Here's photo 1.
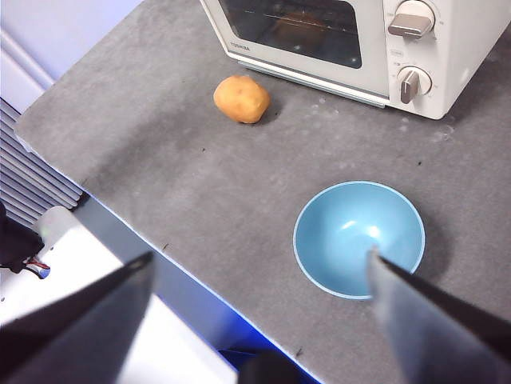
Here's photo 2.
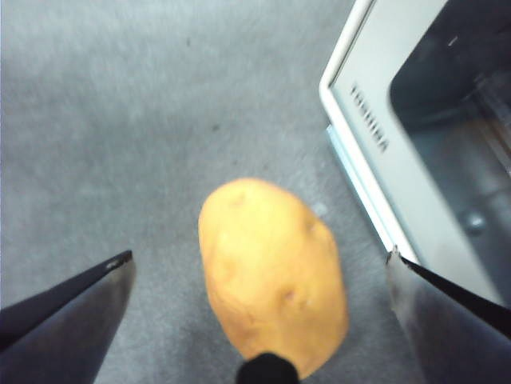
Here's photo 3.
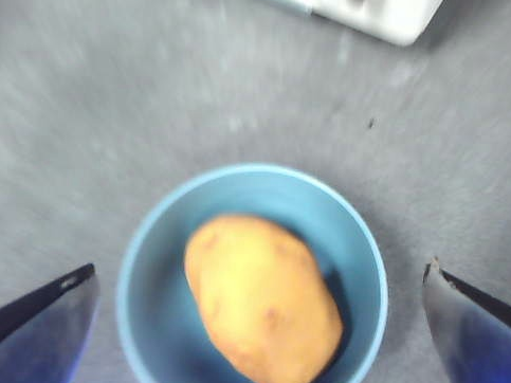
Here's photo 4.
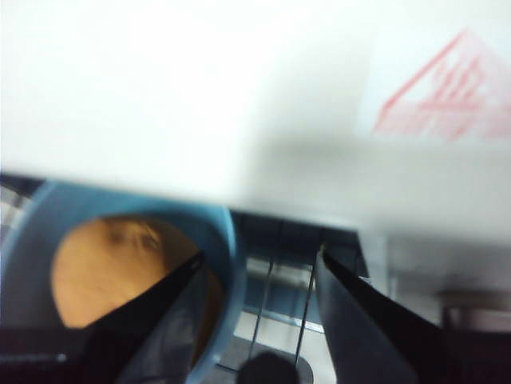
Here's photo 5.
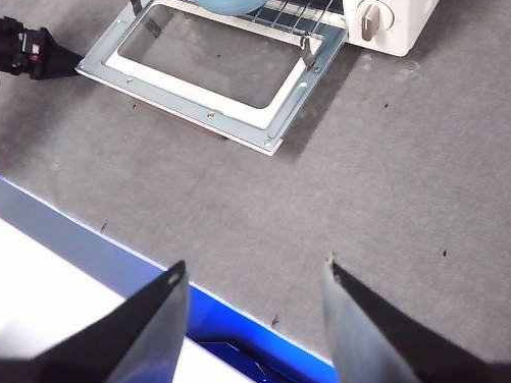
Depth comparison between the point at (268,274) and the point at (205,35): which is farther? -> The point at (205,35)
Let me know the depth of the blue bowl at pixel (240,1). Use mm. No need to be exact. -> ~430 millimetres
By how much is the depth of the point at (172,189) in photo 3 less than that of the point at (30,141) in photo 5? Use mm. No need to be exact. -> 284 millimetres
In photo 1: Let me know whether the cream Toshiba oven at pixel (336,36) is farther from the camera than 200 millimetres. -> Yes
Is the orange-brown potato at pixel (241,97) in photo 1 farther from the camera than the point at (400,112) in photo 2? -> Yes
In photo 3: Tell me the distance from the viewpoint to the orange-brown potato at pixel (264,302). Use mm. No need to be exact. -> ~215 millimetres
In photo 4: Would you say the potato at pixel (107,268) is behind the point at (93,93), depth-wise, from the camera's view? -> Yes
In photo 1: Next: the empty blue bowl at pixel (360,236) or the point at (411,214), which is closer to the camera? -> The point at (411,214)
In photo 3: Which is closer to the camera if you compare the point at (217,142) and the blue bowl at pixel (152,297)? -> The blue bowl at pixel (152,297)
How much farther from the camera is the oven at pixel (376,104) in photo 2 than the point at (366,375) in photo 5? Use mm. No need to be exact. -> 77 millimetres
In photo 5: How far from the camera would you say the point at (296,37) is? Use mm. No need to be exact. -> ~527 millimetres
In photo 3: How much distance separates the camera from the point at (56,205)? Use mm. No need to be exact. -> ~304 millimetres
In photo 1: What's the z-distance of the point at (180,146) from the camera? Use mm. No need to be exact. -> ~564 millimetres
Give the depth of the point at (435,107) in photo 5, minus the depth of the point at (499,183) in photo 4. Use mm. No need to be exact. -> 414 millimetres
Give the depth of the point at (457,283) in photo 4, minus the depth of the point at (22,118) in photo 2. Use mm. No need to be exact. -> -124 millimetres
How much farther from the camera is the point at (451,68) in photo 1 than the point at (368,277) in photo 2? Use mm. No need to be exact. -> 151 millimetres
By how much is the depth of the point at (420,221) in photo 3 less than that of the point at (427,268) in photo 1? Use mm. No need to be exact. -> 85 millimetres
